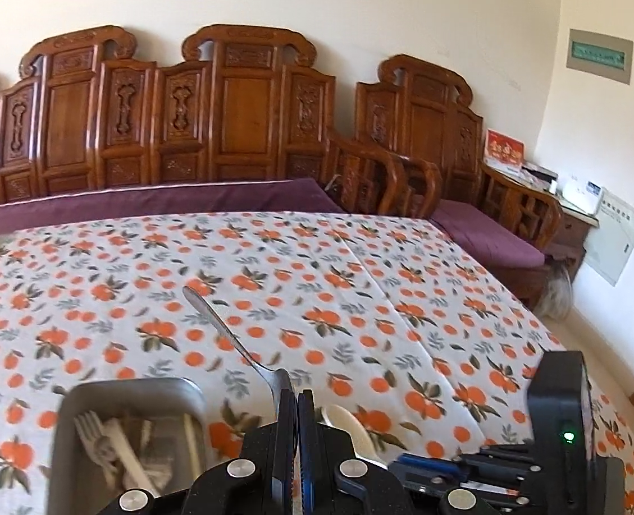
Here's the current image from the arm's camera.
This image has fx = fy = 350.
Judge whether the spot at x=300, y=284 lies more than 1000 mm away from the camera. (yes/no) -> no
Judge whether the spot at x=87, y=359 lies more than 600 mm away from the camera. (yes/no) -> no
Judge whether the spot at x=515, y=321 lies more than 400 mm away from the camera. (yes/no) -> yes
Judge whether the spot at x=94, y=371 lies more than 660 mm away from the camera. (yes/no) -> no
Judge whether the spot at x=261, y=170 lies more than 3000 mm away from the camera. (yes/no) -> no
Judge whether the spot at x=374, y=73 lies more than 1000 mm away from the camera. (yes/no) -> yes
